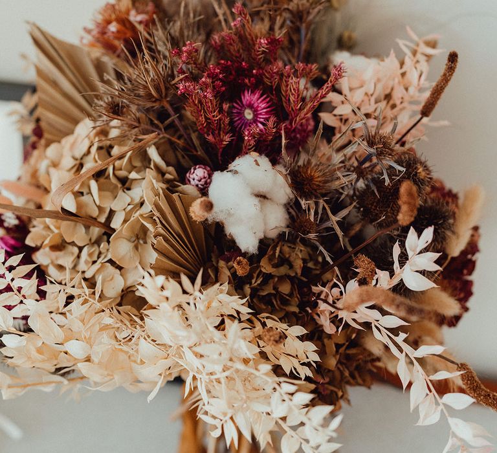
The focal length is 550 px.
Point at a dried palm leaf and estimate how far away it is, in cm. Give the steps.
Position in the image: (66, 82)
Opposite edges: (63, 136), (66, 42)
Size in pixels = √((66 − 63)² + (136 − 42)²) = 94 px
Actual size ≈ 8.6 cm
Depth = focal length × actual size ÷ size in pixels = 550 × 8.6 ÷ 94 = 50.3 cm
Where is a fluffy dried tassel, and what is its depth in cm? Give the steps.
Position in the image: (388, 303)
Opposite edges: (348, 293), (439, 316)
Size in pixels = √((439 − 348)² + (316 − 293)²) = 94 px
Actual size ≈ 5.6 cm
Depth = focal length × actual size ÷ size in pixels = 550 × 5.6 ÷ 94 = 32.8 cm
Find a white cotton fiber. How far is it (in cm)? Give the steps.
Position in the image: (250, 201)
Opposite edges: (244, 156), (255, 252)
Size in pixels = √((255 − 244)² + (252 − 156)²) = 97 px
Actual size ≈ 7.0 cm
Depth = focal length × actual size ÷ size in pixels = 550 × 7.0 ÷ 97 = 39.7 cm
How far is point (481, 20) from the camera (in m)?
0.534
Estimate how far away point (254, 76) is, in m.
0.427
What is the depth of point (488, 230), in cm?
57.0
